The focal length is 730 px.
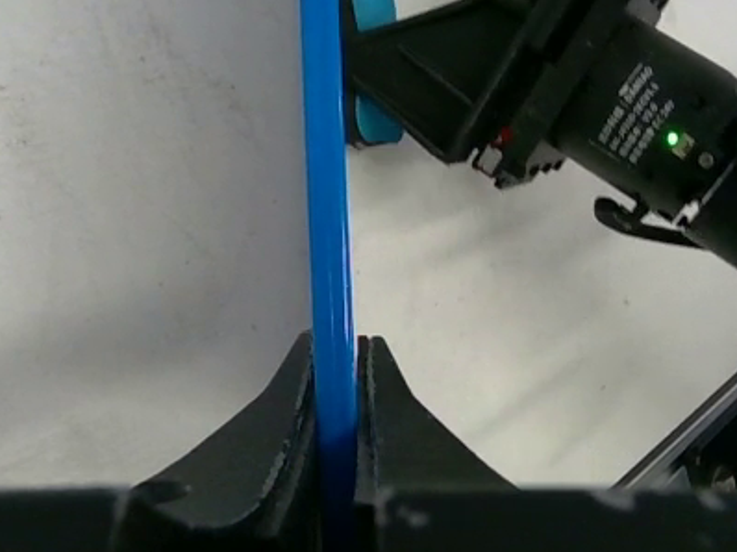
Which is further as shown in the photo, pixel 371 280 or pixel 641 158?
pixel 371 280

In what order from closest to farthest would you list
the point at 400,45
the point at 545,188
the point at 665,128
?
the point at 665,128, the point at 400,45, the point at 545,188

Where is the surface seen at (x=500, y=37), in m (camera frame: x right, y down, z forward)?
(0.049, -0.088, 0.267)

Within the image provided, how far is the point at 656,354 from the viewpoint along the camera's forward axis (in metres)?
0.464

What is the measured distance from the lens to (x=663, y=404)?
466 mm

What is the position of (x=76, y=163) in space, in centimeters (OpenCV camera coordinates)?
(-10.4, -4.0, 26.0)

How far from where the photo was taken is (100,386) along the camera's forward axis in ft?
0.850

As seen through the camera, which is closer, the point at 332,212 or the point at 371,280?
the point at 332,212

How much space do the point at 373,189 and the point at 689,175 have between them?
0.142 m

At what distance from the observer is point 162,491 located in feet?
0.242

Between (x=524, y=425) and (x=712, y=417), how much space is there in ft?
0.608

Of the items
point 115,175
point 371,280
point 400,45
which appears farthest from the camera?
point 371,280

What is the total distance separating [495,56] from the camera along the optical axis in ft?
0.883

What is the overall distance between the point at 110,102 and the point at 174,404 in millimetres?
115

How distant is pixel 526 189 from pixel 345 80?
143 millimetres

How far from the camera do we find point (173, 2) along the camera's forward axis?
11.29 inches

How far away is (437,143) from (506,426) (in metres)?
0.167

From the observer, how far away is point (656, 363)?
46.3 centimetres

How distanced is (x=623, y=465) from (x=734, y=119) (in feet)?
0.847

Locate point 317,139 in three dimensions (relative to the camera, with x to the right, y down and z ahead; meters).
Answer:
(-0.007, -0.019, 0.101)

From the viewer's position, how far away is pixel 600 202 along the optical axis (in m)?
0.288

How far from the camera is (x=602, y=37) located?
0.241 metres

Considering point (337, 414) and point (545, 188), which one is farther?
point (545, 188)
